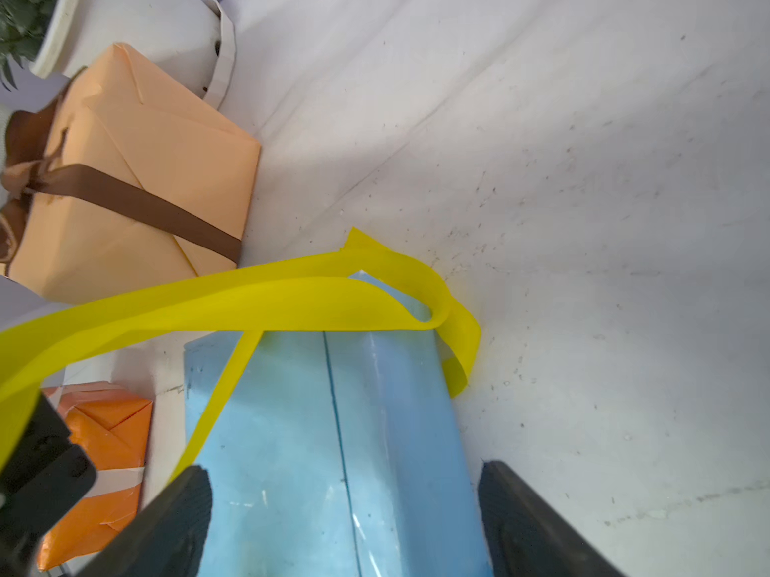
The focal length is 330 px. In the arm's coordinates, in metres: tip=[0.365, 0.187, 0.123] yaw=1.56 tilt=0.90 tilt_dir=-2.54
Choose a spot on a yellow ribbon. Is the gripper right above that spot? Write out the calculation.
Yellow ribbon: pixel (282, 293)
Where the gripper would land: (390, 462)
Offset right in the picture: about -0.024 m
Offset up in the picture: about 0.054 m
Picture right, in the arm's axes = (cos(yaw), sin(yaw)) = (cos(1.56), sin(1.56)) = (0.011, 1.000)
Picture up, in the arm's axes = (-sin(yaw), cos(yaw)) = (-1.000, 0.011)
Move = offset right * picture right + offset up * picture up = -0.024 * (0.011, 1.000) + 0.054 * (-1.000, 0.011) = (-0.054, -0.023) m
New position = tip + move = (0.365, 0.187) + (-0.054, -0.023) = (0.311, 0.164) m
Length of the move = sqrt((-0.054)^2 + (-0.023)^2) = 0.059 m
Lined up (within 0.02 m)? 0.059 >= 0.02, so no
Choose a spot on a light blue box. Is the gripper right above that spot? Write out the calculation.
Light blue box: pixel (308, 439)
Where the gripper would land: (390, 462)
Offset right in the picture: about -0.036 m
Offset up in the picture: about 0.004 m
Picture right, in the arm's axes = (cos(yaw), sin(yaw)) = (cos(1.56), sin(1.56)) = (0.011, 1.000)
Picture up, in the arm's axes = (-sin(yaw), cos(yaw)) = (-1.000, 0.011)
Move = offset right * picture right + offset up * picture up = -0.036 * (0.011, 1.000) + 0.004 * (-1.000, 0.011) = (-0.004, -0.036) m
New position = tip + move = (0.365, 0.187) + (-0.004, -0.036) = (0.361, 0.151) m
Length of the move = sqrt((-0.004)^2 + (-0.036)^2) = 0.036 m
Lined up (within 0.02 m)? 0.036 >= 0.02, so no
